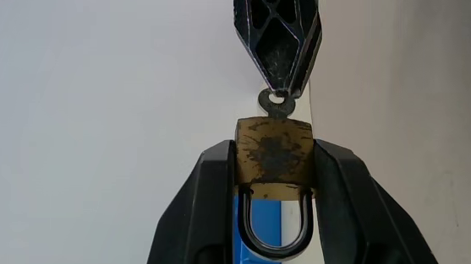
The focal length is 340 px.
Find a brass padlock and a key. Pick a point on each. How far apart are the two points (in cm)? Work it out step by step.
Brass padlock: at (272, 153), depth ~ 8.8 cm
Key: at (277, 107), depth ~ 10.0 cm
Difference in the image plane ~ 1.3 cm
Depth difference = 10.0 - 8.8 = 1.2 cm
Distance = sqrt(difference in the image plane**2 + depth difference**2) = sqrt(1.3**2 + 1.2**2) = 1.8 cm
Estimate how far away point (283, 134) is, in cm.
9.2
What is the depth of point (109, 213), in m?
0.662
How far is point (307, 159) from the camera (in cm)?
9.0
